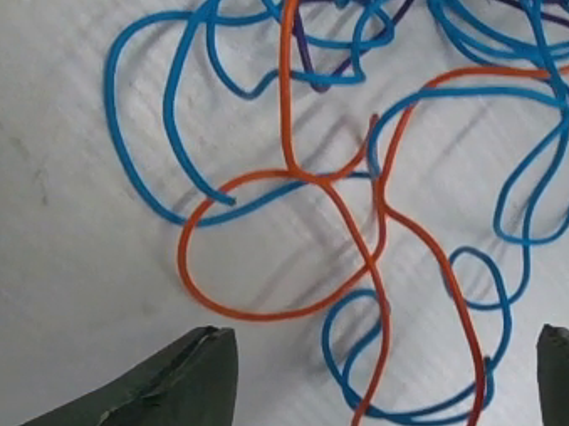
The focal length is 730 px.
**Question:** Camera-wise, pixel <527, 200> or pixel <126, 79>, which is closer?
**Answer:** Pixel <126, 79>.

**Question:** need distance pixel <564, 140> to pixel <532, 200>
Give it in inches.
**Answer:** 0.8in.

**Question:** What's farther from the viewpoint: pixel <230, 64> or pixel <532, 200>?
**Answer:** Pixel <532, 200>.

